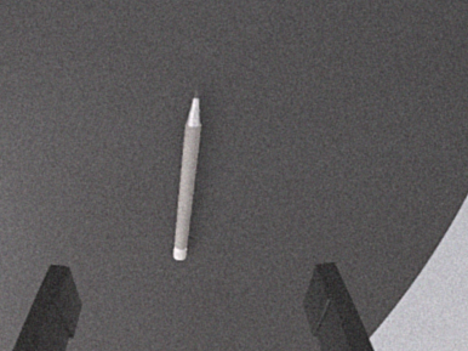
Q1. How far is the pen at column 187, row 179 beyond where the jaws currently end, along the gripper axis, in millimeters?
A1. 72 millimeters

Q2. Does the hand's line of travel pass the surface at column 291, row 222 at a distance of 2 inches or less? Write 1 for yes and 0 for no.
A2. 0

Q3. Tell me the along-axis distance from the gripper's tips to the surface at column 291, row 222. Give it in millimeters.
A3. 80 millimeters

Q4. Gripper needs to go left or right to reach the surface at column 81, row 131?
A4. Left

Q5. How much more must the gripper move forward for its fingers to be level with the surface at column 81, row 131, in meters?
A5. 0.079 meters

